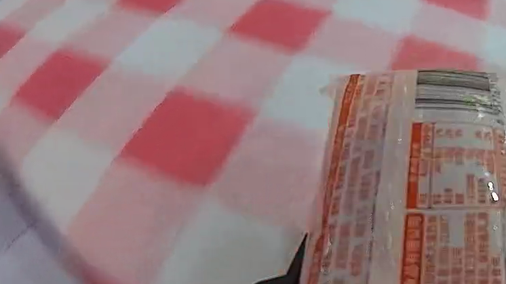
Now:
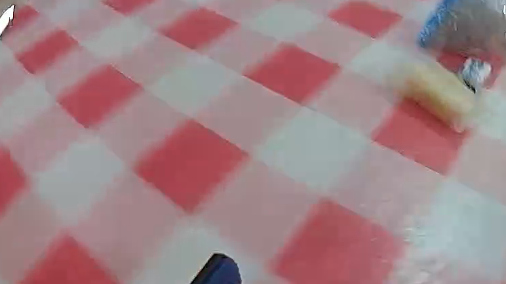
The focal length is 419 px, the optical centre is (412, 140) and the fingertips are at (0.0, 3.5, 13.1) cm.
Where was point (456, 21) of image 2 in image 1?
out of view
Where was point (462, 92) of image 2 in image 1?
out of view
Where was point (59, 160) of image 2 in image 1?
[139, 40]
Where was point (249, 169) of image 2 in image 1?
[333, 22]
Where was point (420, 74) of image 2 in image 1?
out of view
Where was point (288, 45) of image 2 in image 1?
out of view
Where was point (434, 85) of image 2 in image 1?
out of view
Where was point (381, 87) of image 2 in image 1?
out of view
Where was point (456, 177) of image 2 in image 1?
[493, 21]
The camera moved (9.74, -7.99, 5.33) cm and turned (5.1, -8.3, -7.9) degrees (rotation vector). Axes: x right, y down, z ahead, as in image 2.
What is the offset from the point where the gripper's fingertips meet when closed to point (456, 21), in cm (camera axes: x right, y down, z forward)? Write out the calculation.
Same point in image 1: out of view, so can't triangulate
Depth ≈ 35.6 cm
Right of the camera ≈ 3.9 cm
Down from the camera ≈ -10.5 cm
From the fingertips = (right, down, depth) − fingertips = (3.9, -10.5, 35.6) − (0.0, 3.5, 13.1) = (3.9, -14.0, 22.5) cm
Between the fingers? no
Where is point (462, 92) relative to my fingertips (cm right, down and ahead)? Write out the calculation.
Same point in image 1: out of view, so can't triangulate
Depth ≈ 32.0 cm
Right of the camera = (x − centre x) × depth / focal length = (462 − 412) × 32.0 / 419 = 3.8 cm
Down from the camera = (y − centre y) × depth / focal length = (92 − 140) × 32.0 / 419 = -3.7 cm
From the fingertips = (right, down, depth) − fingertips = (3.8, -3.7, 32.0) − (0.0, 3.5, 13.1) = (3.8, -7.2, 18.9) cm
Between the fingers? no
